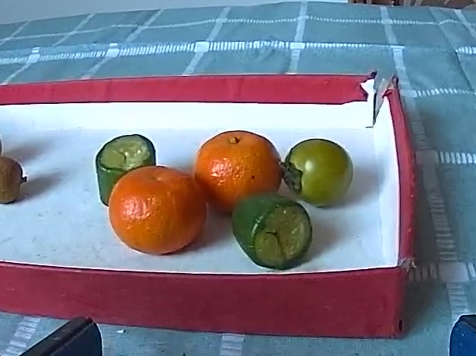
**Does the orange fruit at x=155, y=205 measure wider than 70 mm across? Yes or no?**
no

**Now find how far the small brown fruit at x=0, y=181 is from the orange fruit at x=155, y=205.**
Best guess: 106 mm.

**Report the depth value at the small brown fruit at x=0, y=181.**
Approximately 288 mm.

